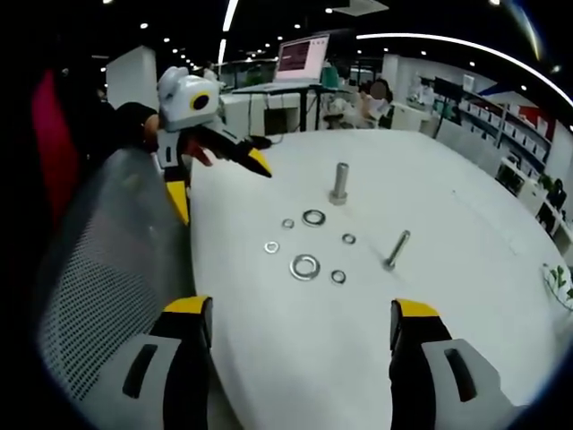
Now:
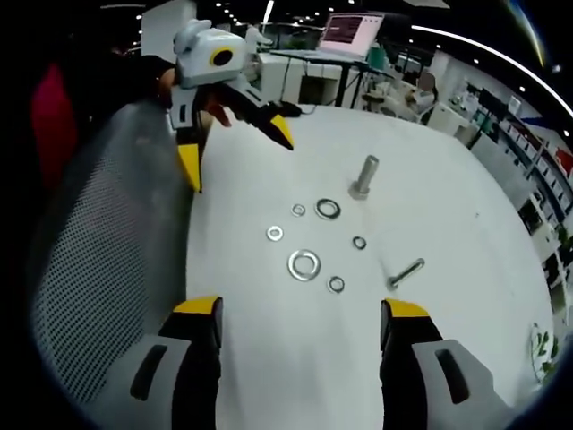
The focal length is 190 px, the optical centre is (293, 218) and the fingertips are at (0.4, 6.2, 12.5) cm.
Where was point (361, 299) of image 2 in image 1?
[364, 285]
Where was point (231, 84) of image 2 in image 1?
[209, 126]
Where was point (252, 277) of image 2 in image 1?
[259, 286]
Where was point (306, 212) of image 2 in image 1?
[295, 224]
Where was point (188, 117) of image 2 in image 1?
[173, 158]
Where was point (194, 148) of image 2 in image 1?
[181, 184]
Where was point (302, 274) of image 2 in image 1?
[304, 275]
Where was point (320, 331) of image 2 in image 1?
[334, 320]
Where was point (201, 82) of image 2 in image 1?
[183, 126]
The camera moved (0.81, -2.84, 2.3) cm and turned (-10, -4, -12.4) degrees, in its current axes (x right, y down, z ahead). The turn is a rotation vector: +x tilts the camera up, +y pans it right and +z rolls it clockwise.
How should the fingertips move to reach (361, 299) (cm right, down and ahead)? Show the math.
Match in image 1: (364, 285)
Lens distortion: large, but it has little effect on this depth
Without the rotation = (364, 285) rotated by (10, 4, 12.4) degrees = (363, 265)
Shift in y = 265 - 299 = -34 px
Pixels from centre = 265 - 218 = 47 px
Depth = (focal length · move down - pixels from centre · move ahead) / shift = (190 · (-2.84) - 47 · 2.3) / (-34) = (-539.6 - 108.1) / (-34) = -647.7 / (-34) = 19.1 cm
Right of the camera ≈ 7.6 cm
Down from the camera ≈ 9.1 cm
From the fingertips = (right, down, depth) - fingertips = (7.6, 9.1, 19.1) - (0.4, 6.2, 12.5) = (7.2, 2.9, 6.6) cm
Would the fingertips close on that exact spot? no
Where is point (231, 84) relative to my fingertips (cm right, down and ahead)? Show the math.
Match in image 1: (209, 126)
Lens distortion: too large to triangulate
Depth by eye ≈ 18.2 cm
Right of the camera ≈ -7.6 cm
Down from the camera ≈ -16.5 cm
From the fingertips = (right, down, depth) - fingertips = (-7.6, -16.5, 18.2) - (0.4, 6.2, 12.5) = (-8.0, -22.7, 5.7) cm
Would the fingertips close on that exact spot? no
